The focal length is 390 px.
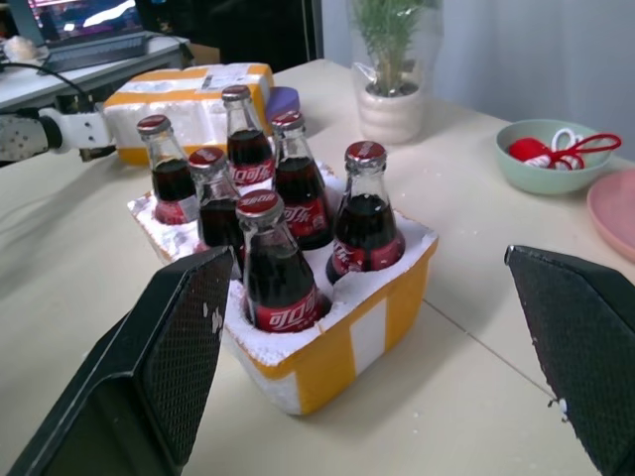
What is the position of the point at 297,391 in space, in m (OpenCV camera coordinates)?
(-0.010, 0.104, 0.265)

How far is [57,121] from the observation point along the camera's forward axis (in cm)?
54.7

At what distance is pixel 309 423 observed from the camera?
1.021 ft

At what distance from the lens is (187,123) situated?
575 millimetres

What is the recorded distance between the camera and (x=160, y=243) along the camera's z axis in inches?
13.54

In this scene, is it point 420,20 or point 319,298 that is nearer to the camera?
point 319,298

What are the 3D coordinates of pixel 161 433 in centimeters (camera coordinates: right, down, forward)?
(-2.5, 3.2, 6.3)

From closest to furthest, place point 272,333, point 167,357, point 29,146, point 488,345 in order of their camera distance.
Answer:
point 167,357 < point 272,333 < point 488,345 < point 29,146

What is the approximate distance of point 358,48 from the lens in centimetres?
55.9

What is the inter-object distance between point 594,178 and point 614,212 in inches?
1.84

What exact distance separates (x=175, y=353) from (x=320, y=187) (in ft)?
0.908

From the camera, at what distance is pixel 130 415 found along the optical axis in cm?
5.9

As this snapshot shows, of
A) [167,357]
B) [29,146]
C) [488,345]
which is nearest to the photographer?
[167,357]

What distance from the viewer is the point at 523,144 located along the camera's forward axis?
518mm

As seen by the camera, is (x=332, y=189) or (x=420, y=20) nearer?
(x=332, y=189)

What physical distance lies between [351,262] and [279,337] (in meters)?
0.078

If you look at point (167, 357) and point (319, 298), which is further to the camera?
point (319, 298)

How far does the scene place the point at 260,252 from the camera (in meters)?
0.228

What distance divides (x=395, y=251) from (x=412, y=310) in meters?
0.071

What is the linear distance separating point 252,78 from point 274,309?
18.85 inches

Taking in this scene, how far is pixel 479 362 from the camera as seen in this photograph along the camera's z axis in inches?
13.36

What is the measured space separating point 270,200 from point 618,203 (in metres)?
0.457

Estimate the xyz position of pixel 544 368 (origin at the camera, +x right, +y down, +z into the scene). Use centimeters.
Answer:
(5.2, 2.9, 8.6)
